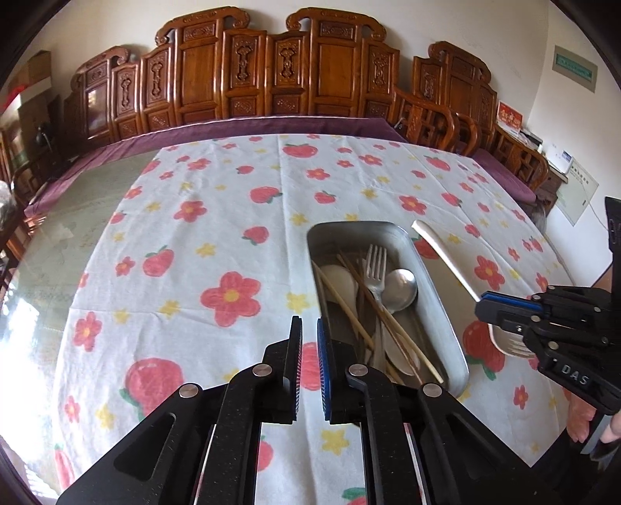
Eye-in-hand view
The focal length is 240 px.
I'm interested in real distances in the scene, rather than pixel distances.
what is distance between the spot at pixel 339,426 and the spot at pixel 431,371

0.101 metres

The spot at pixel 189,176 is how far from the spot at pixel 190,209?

0.121 metres

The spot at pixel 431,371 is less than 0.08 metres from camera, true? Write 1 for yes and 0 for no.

0

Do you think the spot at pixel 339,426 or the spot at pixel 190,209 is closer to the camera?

the spot at pixel 339,426

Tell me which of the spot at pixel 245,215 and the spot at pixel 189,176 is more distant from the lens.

the spot at pixel 189,176

